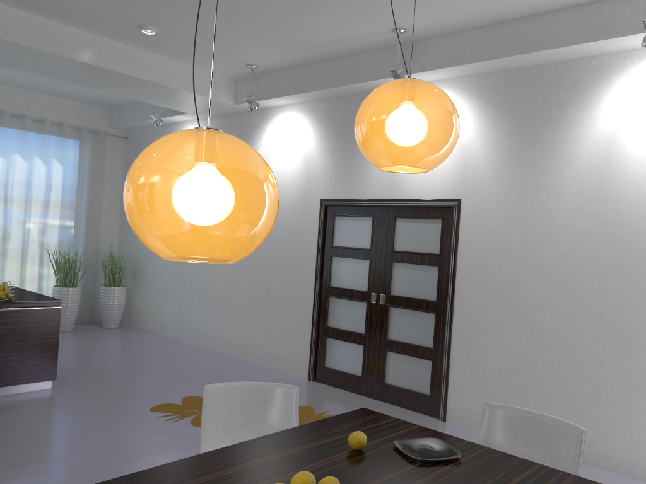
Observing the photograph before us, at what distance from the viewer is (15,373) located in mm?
5060

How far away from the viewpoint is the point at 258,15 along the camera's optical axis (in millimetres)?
4842

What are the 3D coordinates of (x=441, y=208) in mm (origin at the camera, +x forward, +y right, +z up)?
(5311, 1123, 320)

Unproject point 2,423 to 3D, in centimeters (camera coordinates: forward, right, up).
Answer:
(436, -250, -141)

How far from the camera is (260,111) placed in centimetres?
710

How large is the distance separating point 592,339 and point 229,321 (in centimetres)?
447

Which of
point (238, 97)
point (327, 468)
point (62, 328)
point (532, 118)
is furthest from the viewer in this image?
point (62, 328)

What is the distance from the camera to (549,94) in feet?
15.3

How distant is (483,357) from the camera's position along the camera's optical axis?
494 centimetres

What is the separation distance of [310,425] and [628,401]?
9.55 ft

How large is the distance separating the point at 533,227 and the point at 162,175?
13.5 feet

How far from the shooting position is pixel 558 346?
4510 millimetres

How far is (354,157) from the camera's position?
6026mm

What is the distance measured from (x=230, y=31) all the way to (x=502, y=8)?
96.3 inches

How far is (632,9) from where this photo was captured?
157 inches

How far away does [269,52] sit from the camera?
580 centimetres

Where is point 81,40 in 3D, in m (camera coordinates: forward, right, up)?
(5.53, -2.39, 1.99)

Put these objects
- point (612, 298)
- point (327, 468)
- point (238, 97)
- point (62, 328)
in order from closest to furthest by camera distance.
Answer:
point (327, 468) → point (612, 298) → point (238, 97) → point (62, 328)

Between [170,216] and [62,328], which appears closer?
[170,216]

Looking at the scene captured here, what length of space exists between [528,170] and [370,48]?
1.96m

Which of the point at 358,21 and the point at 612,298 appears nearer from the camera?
the point at 612,298

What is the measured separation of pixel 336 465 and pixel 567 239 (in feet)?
10.6

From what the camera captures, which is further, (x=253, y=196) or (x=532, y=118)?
(x=532, y=118)
